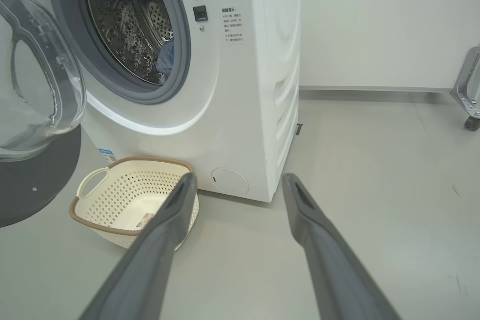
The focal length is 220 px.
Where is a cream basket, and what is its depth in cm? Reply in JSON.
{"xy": [129, 194], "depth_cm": 70.1}
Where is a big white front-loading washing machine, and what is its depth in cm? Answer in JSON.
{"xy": [207, 116], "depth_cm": 47.1}
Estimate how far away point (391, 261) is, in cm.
46.7
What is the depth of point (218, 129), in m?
0.485
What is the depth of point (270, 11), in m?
0.380
